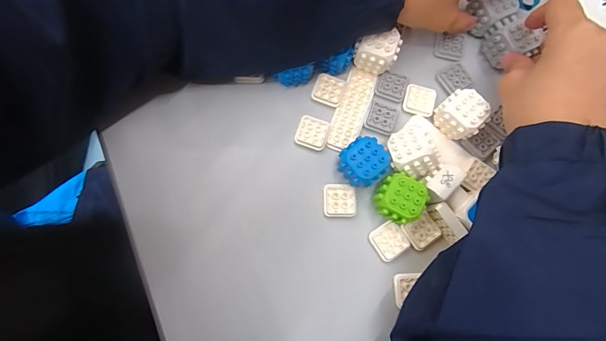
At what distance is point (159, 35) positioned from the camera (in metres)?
0.214

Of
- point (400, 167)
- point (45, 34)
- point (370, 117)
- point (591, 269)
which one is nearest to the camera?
point (591, 269)

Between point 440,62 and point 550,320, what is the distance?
0.762 feet

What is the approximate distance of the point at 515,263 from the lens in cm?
16.7

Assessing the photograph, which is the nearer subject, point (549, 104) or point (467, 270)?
point (467, 270)

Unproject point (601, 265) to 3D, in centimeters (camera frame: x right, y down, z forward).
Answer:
(14.1, 4.5, 15.2)

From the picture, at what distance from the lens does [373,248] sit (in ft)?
0.881

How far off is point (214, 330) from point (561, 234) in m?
0.242

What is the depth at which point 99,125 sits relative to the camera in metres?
0.272

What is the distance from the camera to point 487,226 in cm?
17.8

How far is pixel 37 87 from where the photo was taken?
214 mm

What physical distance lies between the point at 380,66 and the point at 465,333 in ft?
0.674

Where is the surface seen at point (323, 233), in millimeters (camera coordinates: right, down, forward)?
(18, 54, 271)

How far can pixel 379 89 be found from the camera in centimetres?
29.1

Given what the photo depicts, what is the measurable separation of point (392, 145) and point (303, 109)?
0.087 metres

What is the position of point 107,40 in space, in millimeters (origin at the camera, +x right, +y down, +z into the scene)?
(-129, -85, 203)

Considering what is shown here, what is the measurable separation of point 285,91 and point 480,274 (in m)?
0.211

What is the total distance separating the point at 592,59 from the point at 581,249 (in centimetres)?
11.6

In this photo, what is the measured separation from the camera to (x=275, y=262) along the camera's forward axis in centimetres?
26.8

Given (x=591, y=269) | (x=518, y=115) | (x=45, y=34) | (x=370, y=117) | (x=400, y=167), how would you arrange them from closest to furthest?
1. (x=591, y=269)
2. (x=45, y=34)
3. (x=518, y=115)
4. (x=400, y=167)
5. (x=370, y=117)

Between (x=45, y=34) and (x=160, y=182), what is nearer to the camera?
(x=45, y=34)

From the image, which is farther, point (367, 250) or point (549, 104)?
point (367, 250)

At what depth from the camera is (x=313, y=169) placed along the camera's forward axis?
0.281 metres
